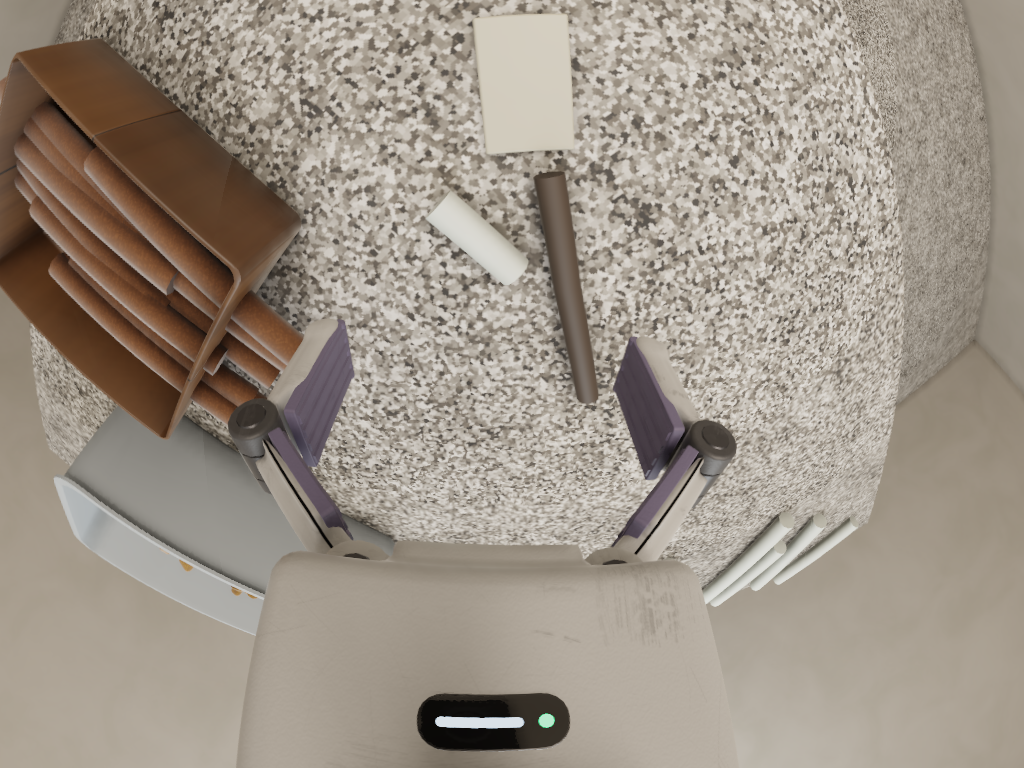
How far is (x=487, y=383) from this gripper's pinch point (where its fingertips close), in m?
0.208

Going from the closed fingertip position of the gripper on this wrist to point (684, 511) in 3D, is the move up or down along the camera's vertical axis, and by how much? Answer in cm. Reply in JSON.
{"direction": "down", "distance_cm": 4.2}

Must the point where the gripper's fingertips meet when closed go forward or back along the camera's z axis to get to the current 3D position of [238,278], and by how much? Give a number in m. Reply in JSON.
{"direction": "forward", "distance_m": 0.033}

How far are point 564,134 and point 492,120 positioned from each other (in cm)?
4.4

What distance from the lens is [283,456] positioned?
7.9cm

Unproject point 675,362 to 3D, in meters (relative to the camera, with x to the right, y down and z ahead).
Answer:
(0.147, -0.019, 0.335)

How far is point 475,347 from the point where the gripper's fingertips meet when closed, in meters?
0.183

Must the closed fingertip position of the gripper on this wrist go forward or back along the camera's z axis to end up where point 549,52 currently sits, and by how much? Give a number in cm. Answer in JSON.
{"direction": "forward", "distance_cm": 3.6}

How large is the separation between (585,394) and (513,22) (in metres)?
0.281

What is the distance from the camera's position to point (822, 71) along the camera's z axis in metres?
0.157

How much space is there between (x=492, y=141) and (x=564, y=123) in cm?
4.5

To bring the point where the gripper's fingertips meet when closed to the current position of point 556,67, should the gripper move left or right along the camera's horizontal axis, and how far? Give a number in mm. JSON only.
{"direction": "right", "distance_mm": 35}

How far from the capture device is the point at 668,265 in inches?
10.72

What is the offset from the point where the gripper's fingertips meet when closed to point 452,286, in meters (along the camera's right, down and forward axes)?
(-0.035, -0.060, 0.144)

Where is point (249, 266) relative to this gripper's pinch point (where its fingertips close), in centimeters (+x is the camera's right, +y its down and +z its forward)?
(-13.4, -5.3, 4.0)

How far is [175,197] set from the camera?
5.55 inches

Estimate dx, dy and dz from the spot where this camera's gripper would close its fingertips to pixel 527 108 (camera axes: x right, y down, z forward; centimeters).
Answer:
(1.8, -15.3, 5.9)

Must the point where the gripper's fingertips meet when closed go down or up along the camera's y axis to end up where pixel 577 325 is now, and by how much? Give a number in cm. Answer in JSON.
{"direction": "up", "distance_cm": 3.2}

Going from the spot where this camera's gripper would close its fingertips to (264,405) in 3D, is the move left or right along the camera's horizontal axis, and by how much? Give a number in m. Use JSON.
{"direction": "left", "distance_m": 0.056}

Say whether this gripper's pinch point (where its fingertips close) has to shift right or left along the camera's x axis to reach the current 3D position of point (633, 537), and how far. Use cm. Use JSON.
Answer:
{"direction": "right", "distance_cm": 3.6}
